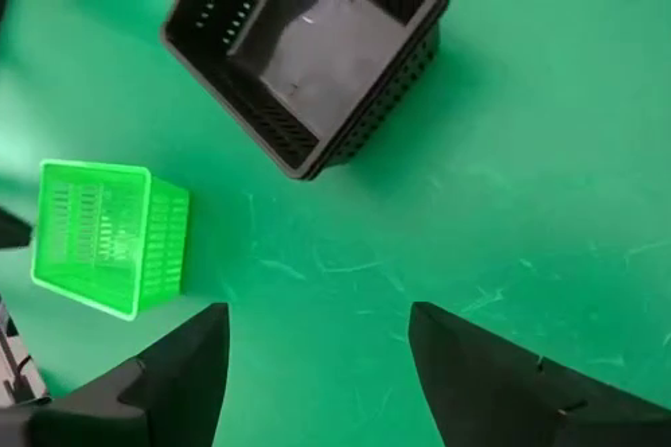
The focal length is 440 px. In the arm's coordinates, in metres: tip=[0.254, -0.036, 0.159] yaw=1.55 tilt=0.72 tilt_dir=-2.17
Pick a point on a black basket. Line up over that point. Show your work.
Black basket: at (308, 74)
Spot straight below the gripper: (472, 281)
Error right in the image ≈ -0.100 m
Error up in the image ≈ 0.134 m
Image right, in the arm's axes = (cos(yaw), sin(yaw)) = (cos(1.55), sin(1.55)) = (0.021, 1.000)
Image up, in the arm's axes = (-sin(yaw), cos(yaw)) = (-1.000, 0.021)
Move = error right × image right + error up × image up = -0.100 × (0.021, 1.000) + 0.134 × (-1.000, 0.021) = (-0.136, -0.097) m
New position = tip + move = (0.254, -0.036) + (-0.136, -0.097) = (0.118, -0.133) m
Length of the move = √((-0.136)² + (-0.097)²) = 0.167 m
Lined up to begin with (within 0.02 m)? 0.167 ≥ 0.02, so no
